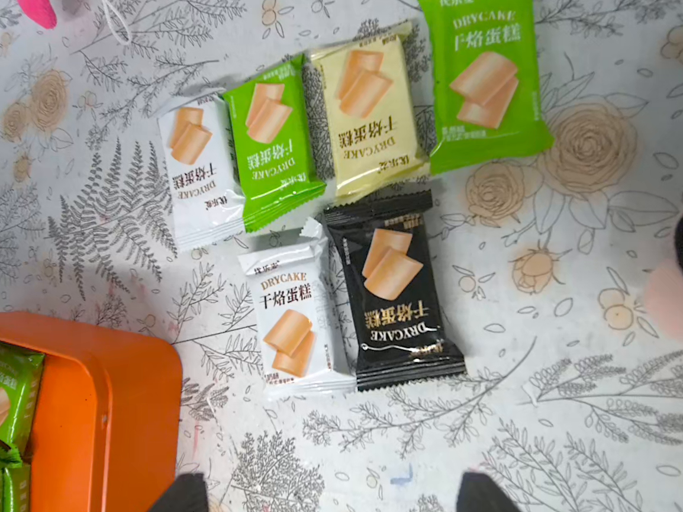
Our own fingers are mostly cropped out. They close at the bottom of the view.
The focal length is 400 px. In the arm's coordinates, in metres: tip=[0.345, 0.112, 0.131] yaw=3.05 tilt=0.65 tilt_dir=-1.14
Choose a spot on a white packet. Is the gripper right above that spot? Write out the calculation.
White packet: at (284, 271)
Going straight down, the gripper lands at: (414, 394)
Gap right in the picture ≈ -0.066 m
Gap up in the picture ≈ 0.058 m
Picture right, in the arm's axes = (cos(yaw), sin(yaw)) = (cos(3.05), sin(3.05)) = (-0.996, 0.091)
Picture up, in the arm's axes = (-sin(yaw), cos(yaw)) = (-0.091, -0.996)
Move = gap right × picture right + gap up × picture up = -0.066 × (-0.996, 0.091) + 0.058 × (-0.091, -0.996) = (0.060, -0.064) m
Target = tip + move = (0.345, 0.112) + (0.060, -0.064) = (0.405, 0.048) m
Distance to move = √(0.060² + (-0.064)²) = 0.088 m
Lined up (within 0.02 m)? 0.088 ≥ 0.02, so no
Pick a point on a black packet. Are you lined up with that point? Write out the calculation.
Black packet: at (406, 350)
Going straight down, the gripper lands at: (414, 394)
Gap right in the picture ≈ -0.002 m
Gap up in the picture ≈ 0.022 m
Picture right, in the arm's axes = (cos(yaw), sin(yaw)) = (cos(3.05), sin(3.05)) = (-0.996, 0.091)
Picture up, in the arm's axes = (-sin(yaw), cos(yaw)) = (-0.091, -0.996)
Move = gap right × picture right + gap up × picture up = -0.002 × (-0.996, 0.091) + 0.022 × (-0.091, -0.996) = (0.000, -0.022) m
Target = tip + move = (0.345, 0.112) + (0.000, -0.022) = (0.345, 0.090) m
Distance to move = √(0.000² + (-0.022)²) = 0.022 m
Lined up (within 0.02 m)? 0.022 ≥ 0.02, so no
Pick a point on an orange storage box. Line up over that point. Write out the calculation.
Orange storage box: at (106, 419)
Going straight down, the gripper lands at: (414, 394)
Gap right in the picture ≈ -0.149 m
Gap up in the picture ≈ -0.014 m
Picture right, in the arm's axes = (cos(yaw), sin(yaw)) = (cos(3.05), sin(3.05)) = (-0.996, 0.091)
Picture up, in the arm's axes = (-sin(yaw), cos(yaw)) = (-0.091, -0.996)
Move = gap right × picture right + gap up × picture up = -0.149 × (-0.996, 0.091) + (-0.014) × (-0.091, -0.996) = (0.150, 0.000) m
Target = tip + move = (0.345, 0.112) + (0.150, 0.000) = (0.495, 0.112) m
Distance to move = √(0.150² + 0.000²) = 0.150 m
Lined up before moving (within 0.02 m)? 0.150 ≥ 0.02, so no
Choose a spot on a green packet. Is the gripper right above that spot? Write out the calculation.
Green packet: at (477, 5)
Going straight down, the gripper lands at: (414, 394)
Gap right in the picture ≈ 0.035 m
Gap up in the picture ≈ 0.168 m
Picture right, in the arm's axes = (cos(yaw), sin(yaw)) = (cos(3.05), sin(3.05)) = (-0.996, 0.091)
Picture up, in the arm's axes = (-sin(yaw), cos(yaw)) = (-0.091, -0.996)
Move = gap right × picture right + gap up × picture up = 0.035 × (-0.996, 0.091) + 0.168 × (-0.091, -0.996) = (-0.050, -0.164) m
Target = tip + move = (0.345, 0.112) + (-0.050, -0.164) = (0.295, -0.052) m
Distance to move = √((-0.050)² + (-0.164)²) = 0.171 m
Lined up (within 0.02 m)? 0.171 ≥ 0.02, so no
